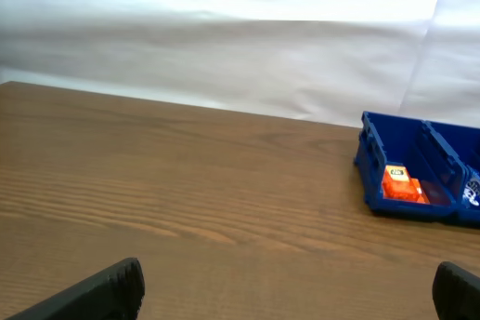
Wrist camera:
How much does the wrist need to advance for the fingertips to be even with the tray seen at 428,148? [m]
Still 0.335 m.
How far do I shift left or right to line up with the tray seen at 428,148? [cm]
Close to 18.6 cm right.
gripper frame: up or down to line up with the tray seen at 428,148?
You'd move down.
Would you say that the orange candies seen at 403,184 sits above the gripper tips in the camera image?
Yes.
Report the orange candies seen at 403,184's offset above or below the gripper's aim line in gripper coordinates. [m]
Go 0.120 m down.
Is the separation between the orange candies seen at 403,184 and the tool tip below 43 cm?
yes
